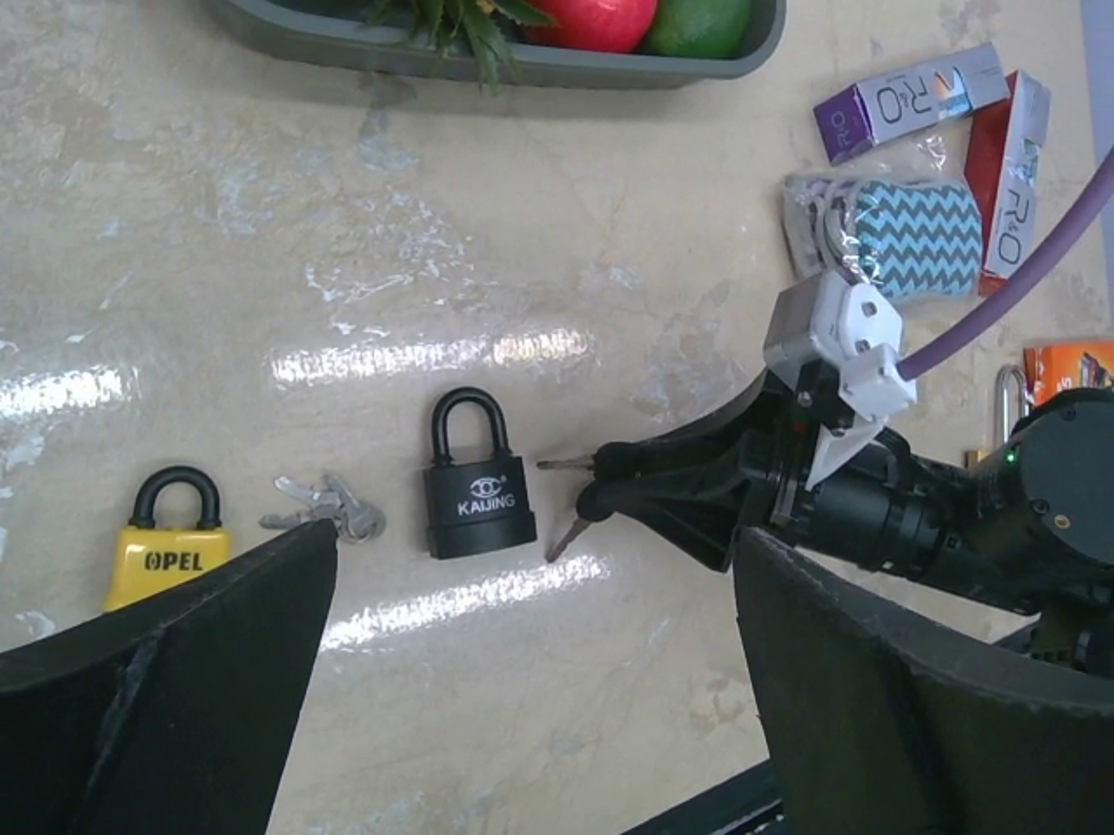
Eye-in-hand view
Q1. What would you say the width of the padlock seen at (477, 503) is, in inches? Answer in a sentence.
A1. The padlock seen at (477, 503) measures 2.0 inches across.

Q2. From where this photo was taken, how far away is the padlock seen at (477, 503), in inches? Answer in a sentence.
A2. Relative to the camera, the padlock seen at (477, 503) sits at a depth of 13.9 inches.

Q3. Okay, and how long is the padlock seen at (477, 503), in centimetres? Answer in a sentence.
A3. Measured along its longest side, the padlock seen at (477, 503) is about 8.8 centimetres.

